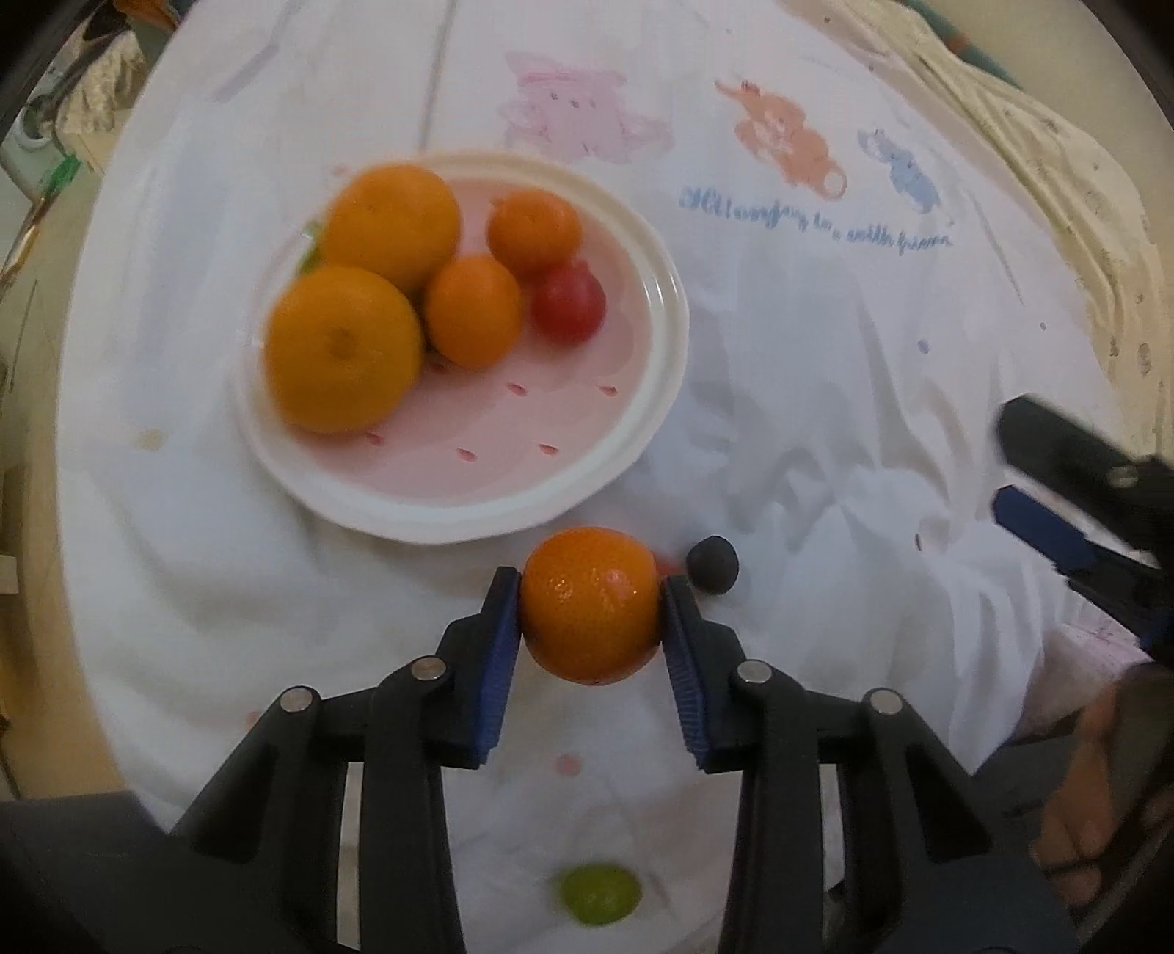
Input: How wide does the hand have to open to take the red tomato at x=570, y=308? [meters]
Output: 0.033 meters
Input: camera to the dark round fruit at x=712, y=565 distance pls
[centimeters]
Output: 17.3 centimeters
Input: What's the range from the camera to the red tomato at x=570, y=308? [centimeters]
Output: 17.7 centimeters
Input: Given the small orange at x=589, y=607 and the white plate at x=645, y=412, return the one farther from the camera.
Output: the white plate
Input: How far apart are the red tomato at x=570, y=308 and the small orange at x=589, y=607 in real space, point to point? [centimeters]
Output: 12.2 centimeters
